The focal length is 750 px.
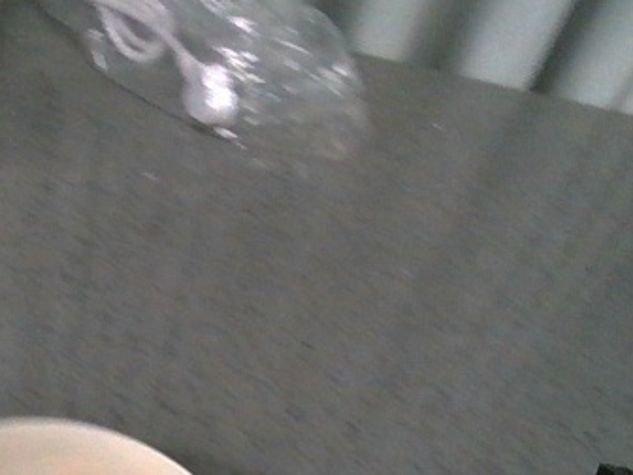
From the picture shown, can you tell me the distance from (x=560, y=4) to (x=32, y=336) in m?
0.452

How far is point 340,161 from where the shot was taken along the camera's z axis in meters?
0.459

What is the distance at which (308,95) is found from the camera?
444 millimetres

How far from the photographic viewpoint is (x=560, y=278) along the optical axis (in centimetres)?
42.2

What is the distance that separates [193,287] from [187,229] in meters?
0.042

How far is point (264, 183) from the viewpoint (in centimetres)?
41.8

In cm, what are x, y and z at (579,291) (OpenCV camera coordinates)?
(13.7, 3.0, 41.7)

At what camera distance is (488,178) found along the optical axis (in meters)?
0.490

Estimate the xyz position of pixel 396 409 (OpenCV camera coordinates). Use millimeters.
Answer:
(33, 71, 311)

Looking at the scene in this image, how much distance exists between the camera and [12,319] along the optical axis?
28.9cm

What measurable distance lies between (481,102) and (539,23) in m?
0.069

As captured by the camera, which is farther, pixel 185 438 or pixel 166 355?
pixel 166 355

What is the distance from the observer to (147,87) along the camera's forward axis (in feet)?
1.508

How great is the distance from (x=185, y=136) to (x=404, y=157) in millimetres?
138

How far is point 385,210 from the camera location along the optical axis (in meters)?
0.429

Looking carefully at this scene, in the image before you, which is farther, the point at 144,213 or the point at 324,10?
the point at 324,10

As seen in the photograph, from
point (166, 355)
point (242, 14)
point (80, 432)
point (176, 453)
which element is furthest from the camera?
point (242, 14)

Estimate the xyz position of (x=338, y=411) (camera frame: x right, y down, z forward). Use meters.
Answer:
(0.009, 0.070, 0.301)

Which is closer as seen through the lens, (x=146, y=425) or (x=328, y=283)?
(x=146, y=425)

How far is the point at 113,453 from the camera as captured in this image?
0.662 feet

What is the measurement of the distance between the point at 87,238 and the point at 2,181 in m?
0.057

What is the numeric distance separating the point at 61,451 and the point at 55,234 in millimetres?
159

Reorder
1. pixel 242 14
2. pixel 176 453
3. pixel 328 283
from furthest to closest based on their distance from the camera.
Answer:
pixel 242 14 > pixel 328 283 > pixel 176 453
